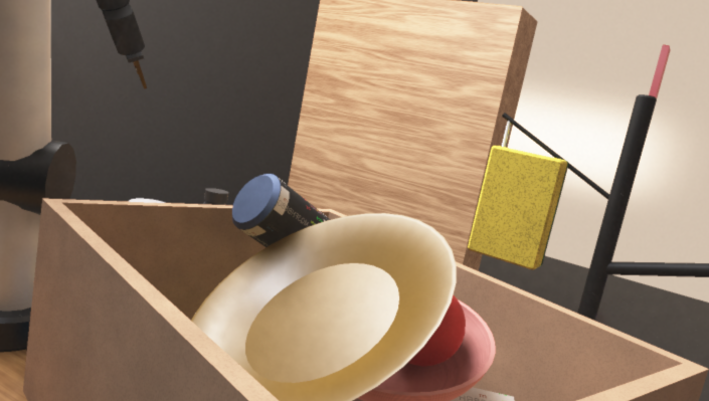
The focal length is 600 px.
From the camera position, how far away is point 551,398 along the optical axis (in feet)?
1.486

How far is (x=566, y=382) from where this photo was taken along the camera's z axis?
0.444 m

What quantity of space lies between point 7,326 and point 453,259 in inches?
17.02

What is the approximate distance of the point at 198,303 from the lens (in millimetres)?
584

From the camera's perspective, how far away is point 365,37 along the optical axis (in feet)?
7.721

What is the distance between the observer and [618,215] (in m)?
0.567

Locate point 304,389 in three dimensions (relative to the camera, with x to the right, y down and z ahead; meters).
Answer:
(-0.030, 0.111, 0.351)

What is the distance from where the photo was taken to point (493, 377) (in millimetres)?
493

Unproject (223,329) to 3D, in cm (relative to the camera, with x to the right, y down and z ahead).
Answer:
(-9.4, 9.2, 42.7)

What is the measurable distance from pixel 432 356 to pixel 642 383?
0.132 meters

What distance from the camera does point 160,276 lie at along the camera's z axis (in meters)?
0.552

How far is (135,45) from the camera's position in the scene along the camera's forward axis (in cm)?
85.3

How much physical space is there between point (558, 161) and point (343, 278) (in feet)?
0.849

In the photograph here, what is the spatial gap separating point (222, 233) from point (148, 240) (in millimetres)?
74

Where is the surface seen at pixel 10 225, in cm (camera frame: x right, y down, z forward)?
(-32.2, 2.4, 55.7)

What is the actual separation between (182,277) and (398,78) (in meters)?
1.839

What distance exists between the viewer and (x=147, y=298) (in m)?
0.319
